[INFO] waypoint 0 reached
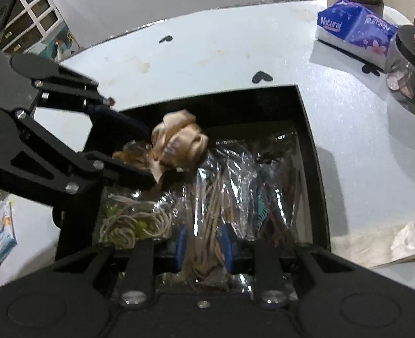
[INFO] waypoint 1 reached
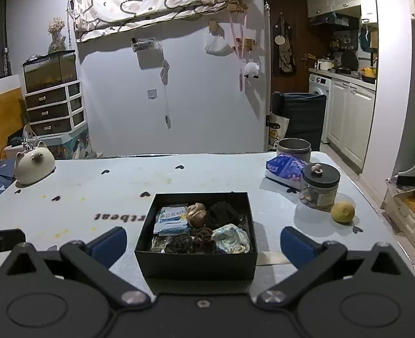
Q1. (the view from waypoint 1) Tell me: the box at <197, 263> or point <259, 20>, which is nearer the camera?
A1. The box at <197, 263>.

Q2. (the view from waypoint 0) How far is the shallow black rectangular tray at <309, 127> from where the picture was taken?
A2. 0.155 m.

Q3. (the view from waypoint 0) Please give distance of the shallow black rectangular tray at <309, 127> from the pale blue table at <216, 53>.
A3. 0.242 m.

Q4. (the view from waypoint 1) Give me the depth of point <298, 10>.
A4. 2.704 m.

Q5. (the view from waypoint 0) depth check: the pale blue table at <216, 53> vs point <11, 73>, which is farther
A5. The pale blue table at <216, 53>.

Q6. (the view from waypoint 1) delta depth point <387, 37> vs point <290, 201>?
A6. 0.658 m.

